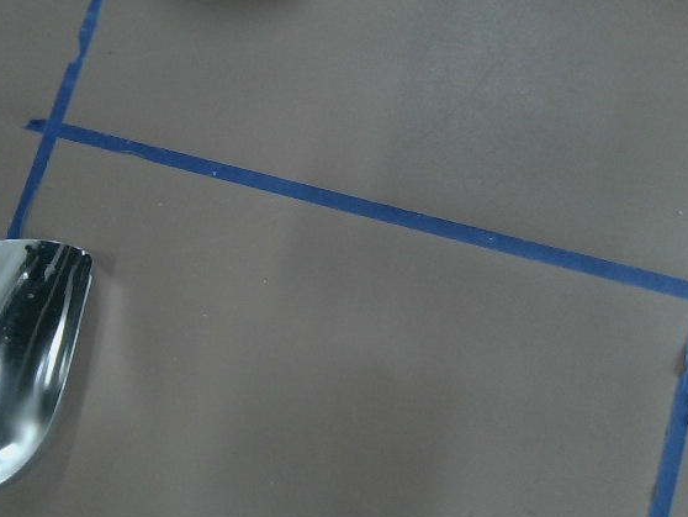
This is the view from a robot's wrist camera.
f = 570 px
Is pixel column 222, row 104 nearer to the point the photo was taken from than pixel column 535, row 478? Return a boolean.

False

Give me the depth of pixel column 317, row 381. Give it in centimetres.

Somewhere near 32.9 cm.

I need to know if pixel column 52, row 109 is closer than 25 cm to the camera. Return a boolean.

False

Compute the depth of pixel column 241, row 21 in camera coordinates. Give it in centimetres.

36.5 cm, roughly.

Q: distance between pixel column 176, row 258 and pixel column 317, row 381, in centimetres?

About 11.4 cm apart.

What is the distance between the camera and pixel column 176, row 258, in centimetres?

Pixel column 176, row 258 sits about 34.7 cm away.

What is the distance between the camera and pixel column 178, row 316, in centimetres?

The depth is 34.2 cm.

